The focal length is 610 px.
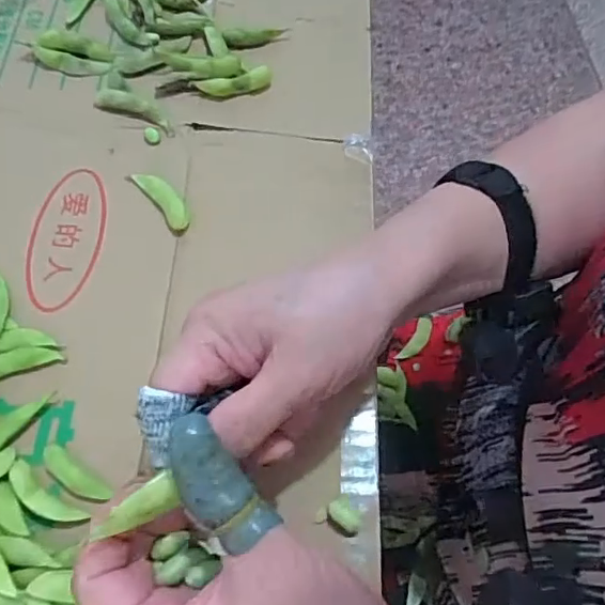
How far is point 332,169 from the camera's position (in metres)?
0.390

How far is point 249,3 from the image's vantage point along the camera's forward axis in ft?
1.461

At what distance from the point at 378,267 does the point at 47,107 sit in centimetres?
27.3

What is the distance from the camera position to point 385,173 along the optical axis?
4.157ft

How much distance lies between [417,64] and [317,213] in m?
1.156

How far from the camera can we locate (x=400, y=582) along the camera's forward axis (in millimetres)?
513

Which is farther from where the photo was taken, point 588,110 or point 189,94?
point 189,94

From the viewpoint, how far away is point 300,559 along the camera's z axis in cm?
20.9

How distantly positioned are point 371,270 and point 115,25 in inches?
11.52

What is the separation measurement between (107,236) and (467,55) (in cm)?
128.6

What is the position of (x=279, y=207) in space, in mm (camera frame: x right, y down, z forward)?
(-14, -59, 377)

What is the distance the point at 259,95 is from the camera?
41.0cm

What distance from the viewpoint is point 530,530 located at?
35.6 cm

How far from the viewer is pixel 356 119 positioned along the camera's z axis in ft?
1.346

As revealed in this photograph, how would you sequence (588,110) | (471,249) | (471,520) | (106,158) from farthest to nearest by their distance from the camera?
1. (471,520)
2. (106,158)
3. (588,110)
4. (471,249)

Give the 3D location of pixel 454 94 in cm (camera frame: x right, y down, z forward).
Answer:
(34.0, -46.4, 134.8)

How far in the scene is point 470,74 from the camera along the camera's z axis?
1.385 meters

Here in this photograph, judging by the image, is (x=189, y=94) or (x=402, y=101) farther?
(x=402, y=101)

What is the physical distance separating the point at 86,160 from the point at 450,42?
1270mm

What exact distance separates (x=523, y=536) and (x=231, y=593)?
0.236 meters

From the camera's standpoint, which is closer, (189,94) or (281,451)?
(281,451)

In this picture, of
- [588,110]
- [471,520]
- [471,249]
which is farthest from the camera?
[471,520]

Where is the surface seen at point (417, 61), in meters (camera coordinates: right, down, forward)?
(0.266, -0.558, 1.398)
